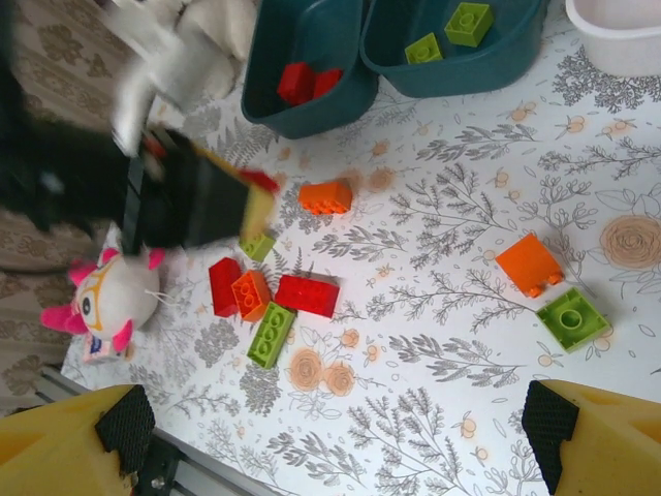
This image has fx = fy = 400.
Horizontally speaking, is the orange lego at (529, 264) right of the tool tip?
yes
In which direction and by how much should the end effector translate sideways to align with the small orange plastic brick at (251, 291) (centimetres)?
I'd say 8.9 cm to the left.
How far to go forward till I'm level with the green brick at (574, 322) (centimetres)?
14.8 cm in the pointing direction.
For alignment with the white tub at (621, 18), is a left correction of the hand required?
no
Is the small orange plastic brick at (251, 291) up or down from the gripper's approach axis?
Shift down.
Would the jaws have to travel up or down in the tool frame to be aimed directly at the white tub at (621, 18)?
In the gripper's own frame, pointing straight at the white tub at (621, 18) requires the gripper to move up.
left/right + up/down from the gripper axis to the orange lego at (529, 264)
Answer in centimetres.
Go 14.0 cm to the right and 6.0 cm down.
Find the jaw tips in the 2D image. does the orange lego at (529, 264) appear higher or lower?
The orange lego at (529, 264) is higher in the 2D image.
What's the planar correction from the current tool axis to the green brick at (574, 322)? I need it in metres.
Aligning the claw with the green brick at (574, 322) in the tool frame takes 0.160 m to the right and 0.086 m down.
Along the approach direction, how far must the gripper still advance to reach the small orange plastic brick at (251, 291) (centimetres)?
It's 31.2 cm.
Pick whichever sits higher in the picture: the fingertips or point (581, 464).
The fingertips are higher in the picture.
